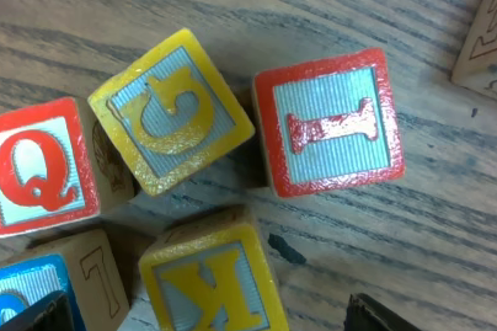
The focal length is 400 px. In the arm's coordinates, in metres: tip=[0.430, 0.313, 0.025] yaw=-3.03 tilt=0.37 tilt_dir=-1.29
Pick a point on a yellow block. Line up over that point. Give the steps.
Yellow block: pixel (167, 108)
Spot straight below the gripper: (205, 314)
Error right in the picture ≈ -0.009 m
Error up in the picture ≈ 0.048 m
Picture right, in the arm's axes = (cos(yaw), sin(yaw)) = (cos(-3.03), sin(-3.03)) = (-0.994, -0.111)
Picture up, in the arm's axes = (-sin(yaw), cos(yaw)) = (0.111, -0.994)
Move = error right × picture right + error up × picture up = -0.009 × (-0.994, -0.111) + 0.048 × (0.111, -0.994) = (0.014, -0.047) m
Goal = tip + move = (0.430, 0.313) + (0.014, -0.047) = (0.444, 0.266) m
Length of the move = √(0.014² + (-0.047)²) = 0.049 m
Lined up already (within 0.02 m)? 0.049 ≥ 0.02, so no
